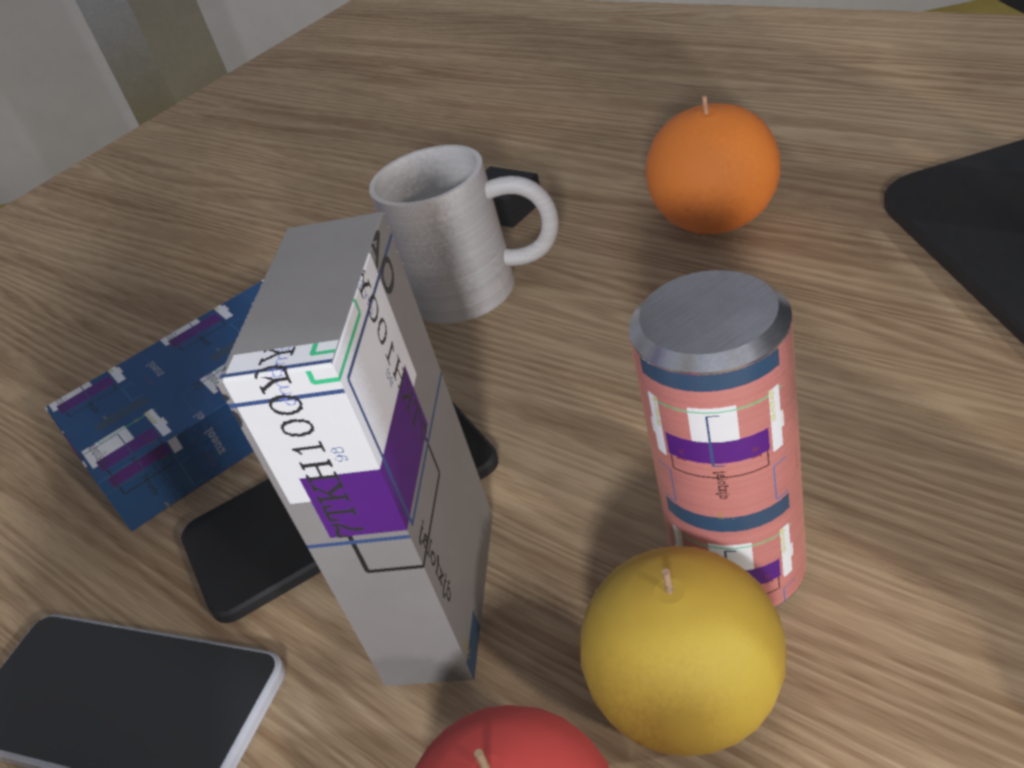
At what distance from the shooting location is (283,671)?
410mm

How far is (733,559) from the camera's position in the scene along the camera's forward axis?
1.171 feet

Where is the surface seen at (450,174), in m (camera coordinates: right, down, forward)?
(-0.037, -0.127, 0.588)

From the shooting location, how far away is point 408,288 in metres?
0.369

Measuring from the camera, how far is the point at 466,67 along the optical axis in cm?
88.8

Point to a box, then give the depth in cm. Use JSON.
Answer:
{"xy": [366, 446], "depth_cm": 30.6}

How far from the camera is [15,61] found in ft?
9.201

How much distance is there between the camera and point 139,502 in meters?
0.500

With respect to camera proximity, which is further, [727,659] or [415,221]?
[415,221]

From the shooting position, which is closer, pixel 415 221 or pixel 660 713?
pixel 660 713

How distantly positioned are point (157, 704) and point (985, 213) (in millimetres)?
481

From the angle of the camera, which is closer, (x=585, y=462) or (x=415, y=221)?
(x=585, y=462)

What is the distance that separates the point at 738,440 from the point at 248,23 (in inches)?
107.51

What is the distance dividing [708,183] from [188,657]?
362 mm

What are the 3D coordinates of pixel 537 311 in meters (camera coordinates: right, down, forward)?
(0.015, -0.043, 0.572)

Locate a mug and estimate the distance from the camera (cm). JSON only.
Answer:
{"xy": [456, 230], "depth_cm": 54.4}

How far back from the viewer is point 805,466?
434 millimetres

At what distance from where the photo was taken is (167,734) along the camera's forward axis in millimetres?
393

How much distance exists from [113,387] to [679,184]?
1.114ft
